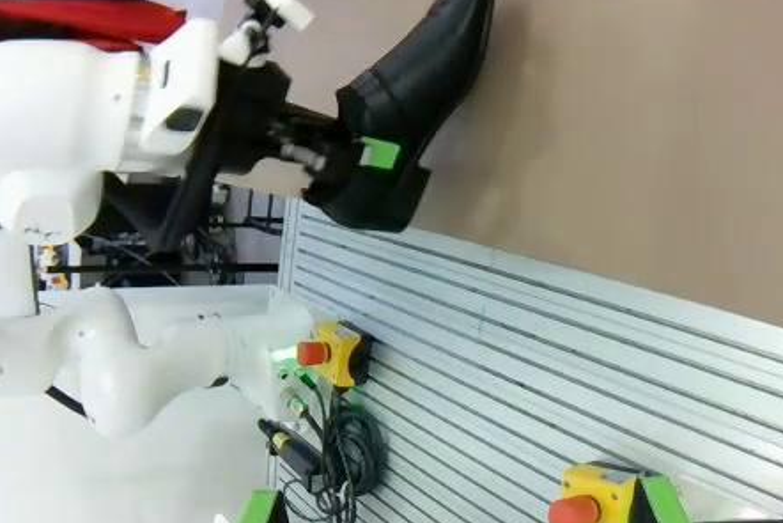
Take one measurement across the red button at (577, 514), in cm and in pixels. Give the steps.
Physical size ≈ 4.8 cm
Endpoints: (549, 522), (597, 510)
Size in pixels = √((597 - 549)² + (522 - 510)²) = 49 px
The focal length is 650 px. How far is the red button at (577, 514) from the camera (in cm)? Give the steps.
Distance from the camera = focal length × physical size / size in pixels = 650 × 4.8 / 49 = 63.7 cm
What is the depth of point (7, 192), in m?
0.379
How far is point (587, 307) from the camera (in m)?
0.678
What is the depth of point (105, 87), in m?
0.370
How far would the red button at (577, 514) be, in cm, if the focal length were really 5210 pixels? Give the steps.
Distance from the camera = focal length × physical size / size in pixels = 5210 × 4.8 / 49 = 510.4 cm
